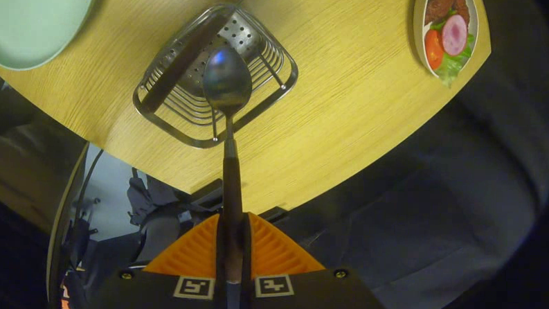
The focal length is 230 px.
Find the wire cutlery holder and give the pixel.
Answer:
(186, 107)

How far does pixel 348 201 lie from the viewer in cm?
69.1

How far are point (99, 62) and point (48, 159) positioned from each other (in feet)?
1.051

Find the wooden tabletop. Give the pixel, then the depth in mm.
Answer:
[341,77], 266 mm

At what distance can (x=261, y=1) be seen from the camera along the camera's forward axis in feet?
0.559

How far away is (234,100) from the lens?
0.172 metres

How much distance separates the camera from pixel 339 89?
0.280 metres

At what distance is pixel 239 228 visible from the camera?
12.8 centimetres

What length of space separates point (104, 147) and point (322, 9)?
0.344m

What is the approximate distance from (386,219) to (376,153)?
317 mm

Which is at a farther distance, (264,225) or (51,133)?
(51,133)

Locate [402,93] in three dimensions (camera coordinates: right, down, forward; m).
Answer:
(0.213, -0.103, 0.316)

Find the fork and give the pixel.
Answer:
(192, 58)

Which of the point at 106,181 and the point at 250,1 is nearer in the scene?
the point at 250,1

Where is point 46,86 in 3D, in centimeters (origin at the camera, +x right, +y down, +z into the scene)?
(-27.5, -8.6, 15.7)

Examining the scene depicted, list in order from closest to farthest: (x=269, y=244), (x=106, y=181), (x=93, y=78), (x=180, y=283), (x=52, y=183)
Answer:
(x=180, y=283)
(x=269, y=244)
(x=93, y=78)
(x=52, y=183)
(x=106, y=181)

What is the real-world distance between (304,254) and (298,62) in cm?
22.0

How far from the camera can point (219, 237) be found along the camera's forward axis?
0.369 ft

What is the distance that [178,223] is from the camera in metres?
0.750

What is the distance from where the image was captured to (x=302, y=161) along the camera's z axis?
381 millimetres
